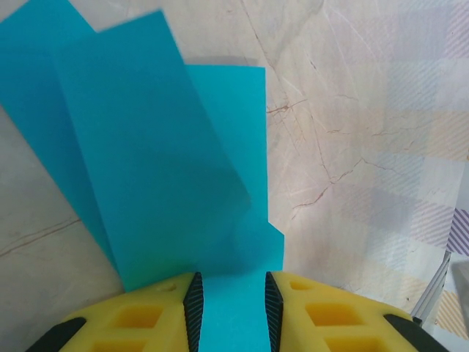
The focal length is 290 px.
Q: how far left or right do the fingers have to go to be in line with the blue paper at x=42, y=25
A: 0.036 m to the left, roughly.
